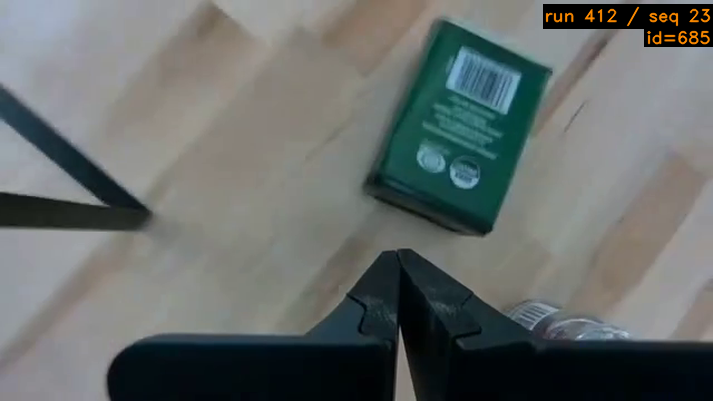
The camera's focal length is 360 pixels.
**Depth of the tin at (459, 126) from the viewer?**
14.1 cm

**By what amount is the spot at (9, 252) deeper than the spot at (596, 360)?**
13.0 cm

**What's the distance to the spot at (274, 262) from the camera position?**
17.3 cm

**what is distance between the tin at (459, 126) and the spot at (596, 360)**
11.7 cm

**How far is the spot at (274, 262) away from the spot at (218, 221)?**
3.3 cm

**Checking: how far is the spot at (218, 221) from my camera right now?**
17.2 cm

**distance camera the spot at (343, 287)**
17.5 cm

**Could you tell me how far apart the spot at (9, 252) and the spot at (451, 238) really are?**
20.7 cm

